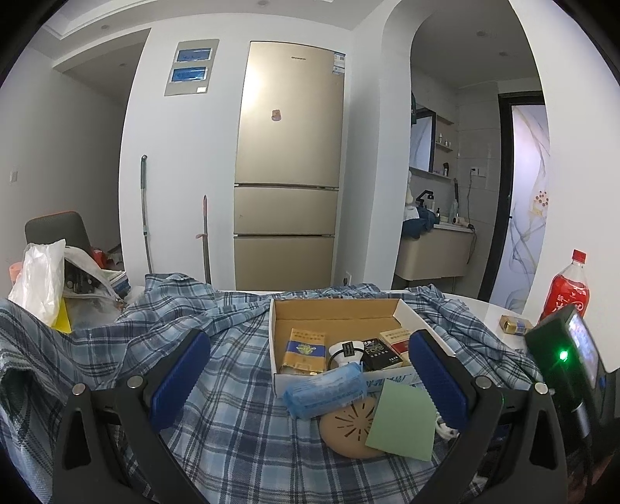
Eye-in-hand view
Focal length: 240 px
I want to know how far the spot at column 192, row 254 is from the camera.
In this image, the depth of the spot at column 192, row 254 is roughly 1.54 m.
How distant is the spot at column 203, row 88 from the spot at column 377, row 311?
The distance of the spot at column 377, row 311 from the spot at column 203, row 88 is about 1.73 m.
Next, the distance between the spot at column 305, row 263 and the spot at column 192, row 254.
The estimated distance from the spot at column 192, row 254 to the spot at column 305, row 263 is 0.86 m.
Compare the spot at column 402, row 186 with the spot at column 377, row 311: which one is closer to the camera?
In this photo, of the spot at column 402, row 186 and the spot at column 377, row 311, the one closer to the camera is the spot at column 377, row 311.
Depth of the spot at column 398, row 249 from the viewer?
The camera depth at the spot at column 398, row 249 is 1.48 m.
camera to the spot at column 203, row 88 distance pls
The camera depth at the spot at column 203, row 88 is 1.20 m.
